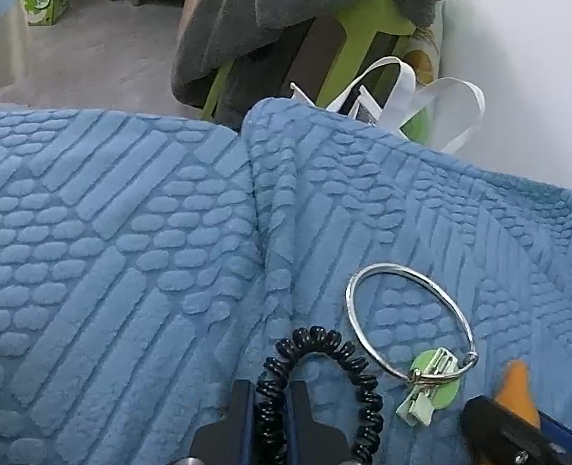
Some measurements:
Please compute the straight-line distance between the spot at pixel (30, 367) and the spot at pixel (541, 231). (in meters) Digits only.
0.370
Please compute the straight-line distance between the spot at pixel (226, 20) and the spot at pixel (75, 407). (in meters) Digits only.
0.668
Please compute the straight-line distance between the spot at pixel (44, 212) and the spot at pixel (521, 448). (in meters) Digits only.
0.201
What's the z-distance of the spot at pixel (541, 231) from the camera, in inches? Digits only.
11.9
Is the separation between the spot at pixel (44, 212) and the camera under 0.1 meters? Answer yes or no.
No
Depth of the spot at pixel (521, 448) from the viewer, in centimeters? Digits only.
10.6
